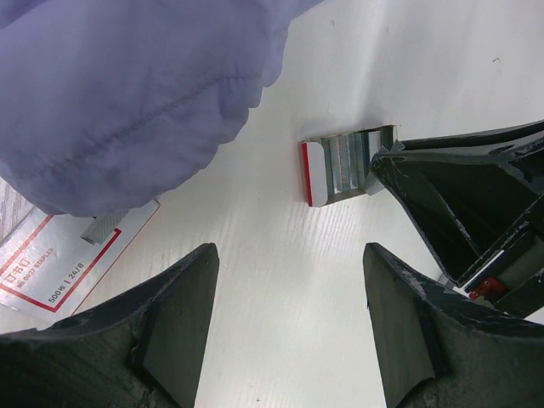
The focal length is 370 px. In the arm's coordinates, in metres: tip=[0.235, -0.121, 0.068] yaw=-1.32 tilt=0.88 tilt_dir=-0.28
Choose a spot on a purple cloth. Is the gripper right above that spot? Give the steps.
Purple cloth: pixel (110, 87)
Going straight down, the gripper lands at: (232, 224)
Offset right in the picture ≈ -0.061 m
Offset up in the picture ≈ 0.059 m
Picture right, in the arm's axes = (cos(yaw), sin(yaw)) = (cos(-1.32), sin(-1.32)) = (0.248, -0.969)
Picture up, in the arm's axes = (-sin(yaw), cos(yaw)) = (0.969, 0.248)
Move = offset right · picture right + offset up · picture up = -0.061 · (0.248, -0.969) + 0.059 · (0.969, 0.248) = (0.042, 0.074) m
New position = tip + move = (0.235, -0.121) + (0.042, 0.074) = (0.277, -0.047) m
Length of the move = √(0.042² + 0.074²) = 0.085 m
Lined up (within 0.02 m)? 0.085 ≥ 0.02, so no
